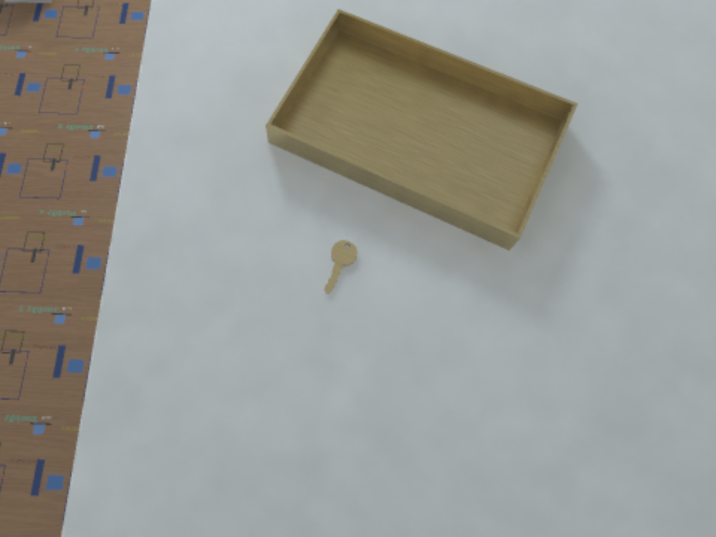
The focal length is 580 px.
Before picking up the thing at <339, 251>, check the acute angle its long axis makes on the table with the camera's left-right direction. Approximately 59°.
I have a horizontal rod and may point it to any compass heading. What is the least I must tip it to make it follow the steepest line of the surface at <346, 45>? Approximately 0°.
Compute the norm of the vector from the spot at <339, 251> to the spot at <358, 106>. Approximately 12.8cm.
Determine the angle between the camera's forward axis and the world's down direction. Approximately 20°.
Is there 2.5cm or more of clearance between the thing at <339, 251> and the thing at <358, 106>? Yes.
